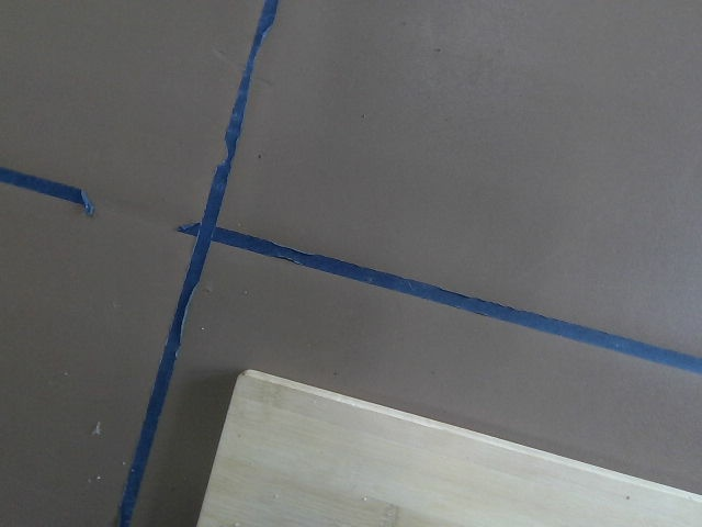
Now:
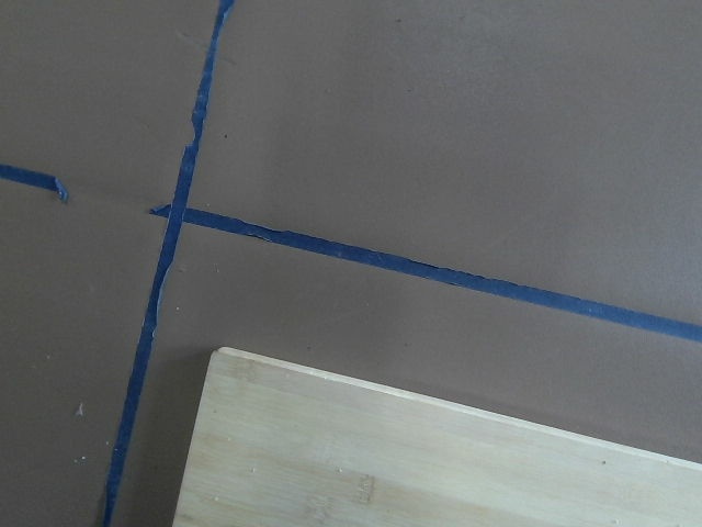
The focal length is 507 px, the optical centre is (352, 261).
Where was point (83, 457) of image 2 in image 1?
[99, 477]
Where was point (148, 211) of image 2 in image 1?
[176, 229]
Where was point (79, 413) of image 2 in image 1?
[96, 432]
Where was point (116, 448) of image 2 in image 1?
[133, 469]
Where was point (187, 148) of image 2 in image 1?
[219, 167]
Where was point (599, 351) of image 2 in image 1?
[624, 386]
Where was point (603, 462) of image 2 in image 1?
[627, 498]
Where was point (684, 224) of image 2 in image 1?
out of view
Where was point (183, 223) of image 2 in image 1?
[212, 242]
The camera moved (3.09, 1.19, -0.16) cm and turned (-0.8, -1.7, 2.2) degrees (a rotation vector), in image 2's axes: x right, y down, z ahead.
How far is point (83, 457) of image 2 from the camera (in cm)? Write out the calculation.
In image 1: (99, 477)
Lens distortion: small
With the camera's turn undone = (99, 477) rotated by (0.8, 1.7, -2.2) degrees = (127, 475)
Shift in x = 127 - 83 = 44 px
Pixels from centre = 127 - 352 = -225 px
Depth = (focal length * move right - pixels from centre * move ahead) / shift = (507 * 3.09 - (-225) * (-0.16)) / 44 = (1566.63 - 36) / 44 = 1530.63 / 44 = 34.8 cm
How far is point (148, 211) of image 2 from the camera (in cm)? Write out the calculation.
In image 1: (176, 229)
Lens distortion: small
With the camera's turn undone = (176, 229) rotated by (0.8, 1.7, -2.2) degrees = (191, 229)
Shift in x = 191 - 148 = 43 px
Pixels from centre = 191 - 352 = -161 px
Depth = (focal length * move right - pixels from centre * move ahead) / shift = (507 * 3.09 - (-161) * (-0.16)) / 43 = (1566.63 - 25.76) / 43 = 1540.87 / 43 = 35.8 cm
